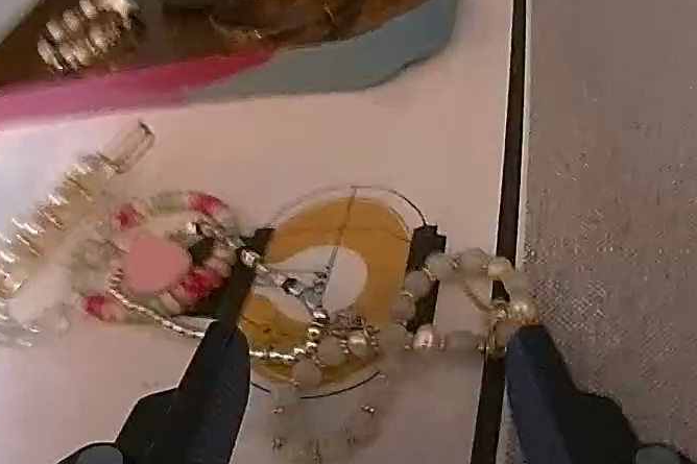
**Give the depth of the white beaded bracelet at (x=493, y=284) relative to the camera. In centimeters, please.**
14.3

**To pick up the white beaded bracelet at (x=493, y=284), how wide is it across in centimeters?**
3.2

